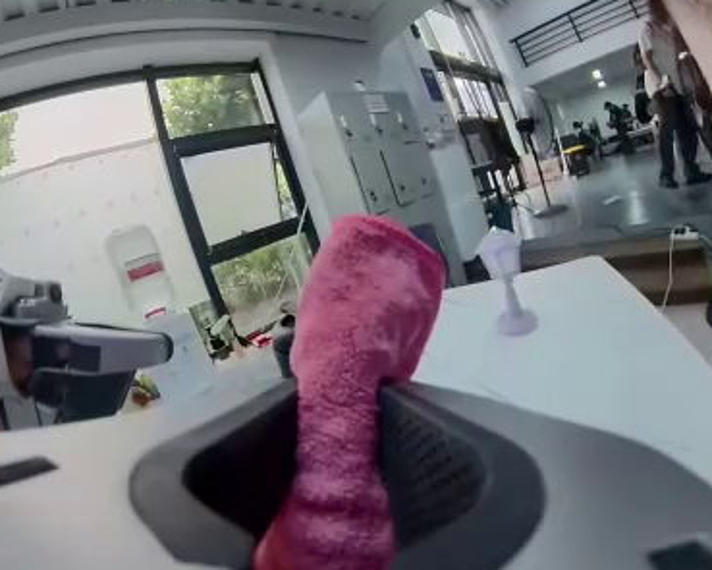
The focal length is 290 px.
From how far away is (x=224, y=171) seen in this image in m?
1.962

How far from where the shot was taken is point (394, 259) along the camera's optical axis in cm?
11.1

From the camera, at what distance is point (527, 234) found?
8.736ft

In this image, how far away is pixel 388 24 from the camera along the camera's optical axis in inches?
86.36

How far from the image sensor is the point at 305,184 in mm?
2212

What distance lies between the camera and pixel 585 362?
35.7 centimetres

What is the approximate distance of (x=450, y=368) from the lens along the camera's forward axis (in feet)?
1.577

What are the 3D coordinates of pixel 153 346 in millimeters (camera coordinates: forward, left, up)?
(192, 150, -51)

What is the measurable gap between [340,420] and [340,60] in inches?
118.20

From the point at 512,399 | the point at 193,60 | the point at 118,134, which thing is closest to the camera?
the point at 512,399

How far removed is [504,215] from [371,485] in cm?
325.9

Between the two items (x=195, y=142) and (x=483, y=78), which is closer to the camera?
(x=195, y=142)

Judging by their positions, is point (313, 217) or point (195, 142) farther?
point (313, 217)

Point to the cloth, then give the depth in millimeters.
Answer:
(348, 422), 95 millimeters

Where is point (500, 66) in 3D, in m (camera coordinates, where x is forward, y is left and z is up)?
(4.803, -3.200, 4.511)

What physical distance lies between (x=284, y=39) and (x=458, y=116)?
2794mm

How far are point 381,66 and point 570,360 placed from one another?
10.541ft

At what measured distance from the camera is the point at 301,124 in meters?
1.916
